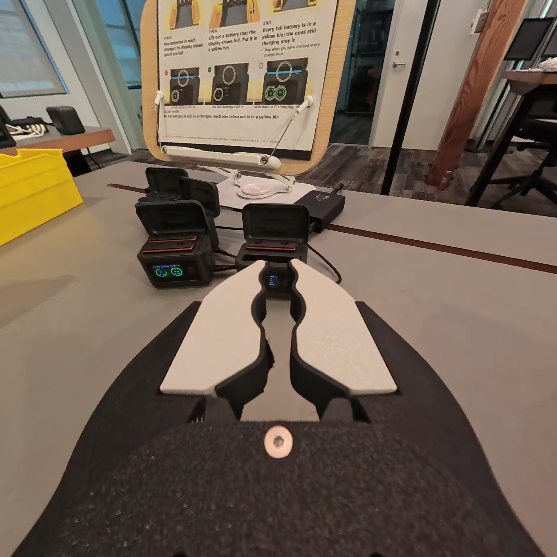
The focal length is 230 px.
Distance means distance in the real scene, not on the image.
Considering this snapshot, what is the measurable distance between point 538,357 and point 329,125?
0.327 meters

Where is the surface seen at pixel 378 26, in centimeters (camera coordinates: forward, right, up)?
(274.2, 116.9, 296.0)

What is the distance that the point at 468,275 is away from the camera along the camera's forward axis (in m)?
0.289

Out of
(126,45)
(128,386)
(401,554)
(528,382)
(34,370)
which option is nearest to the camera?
(401,554)

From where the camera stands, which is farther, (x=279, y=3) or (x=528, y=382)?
(x=279, y=3)

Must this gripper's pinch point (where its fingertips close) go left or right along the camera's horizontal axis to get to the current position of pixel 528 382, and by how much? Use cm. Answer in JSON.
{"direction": "right", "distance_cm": 20.3}

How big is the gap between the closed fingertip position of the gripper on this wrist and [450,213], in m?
0.417

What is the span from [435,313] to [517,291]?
110mm

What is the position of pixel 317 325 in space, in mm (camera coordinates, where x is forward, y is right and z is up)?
(84, 14, -17)

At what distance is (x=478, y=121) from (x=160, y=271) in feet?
14.593

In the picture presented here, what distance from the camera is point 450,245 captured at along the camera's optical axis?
0.339 m

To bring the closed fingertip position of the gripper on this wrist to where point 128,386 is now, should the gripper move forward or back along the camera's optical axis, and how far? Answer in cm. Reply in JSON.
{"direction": "back", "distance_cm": 8.0}

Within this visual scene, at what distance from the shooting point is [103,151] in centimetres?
374.9

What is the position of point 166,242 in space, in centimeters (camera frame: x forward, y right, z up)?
(27.0, -12.9, 4.1)

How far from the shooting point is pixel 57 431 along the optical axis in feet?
0.580

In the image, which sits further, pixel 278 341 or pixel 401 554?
pixel 278 341

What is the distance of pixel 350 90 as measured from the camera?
3283mm

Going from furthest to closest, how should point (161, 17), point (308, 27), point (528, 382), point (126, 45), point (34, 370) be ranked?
point (126, 45), point (161, 17), point (308, 27), point (34, 370), point (528, 382)

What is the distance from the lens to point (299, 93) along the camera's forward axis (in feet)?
0.997

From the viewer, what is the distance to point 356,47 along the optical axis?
9.757 feet

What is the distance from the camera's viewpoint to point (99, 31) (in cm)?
299.7

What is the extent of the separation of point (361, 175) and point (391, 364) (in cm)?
285.3

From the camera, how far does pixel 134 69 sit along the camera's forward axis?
3.712 metres

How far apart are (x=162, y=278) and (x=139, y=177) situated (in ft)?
1.644

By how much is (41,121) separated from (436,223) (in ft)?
3.426

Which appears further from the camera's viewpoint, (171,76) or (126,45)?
(126,45)

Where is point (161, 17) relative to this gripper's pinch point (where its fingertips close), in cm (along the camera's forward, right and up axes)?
(21.3, -17.9, 39.1)
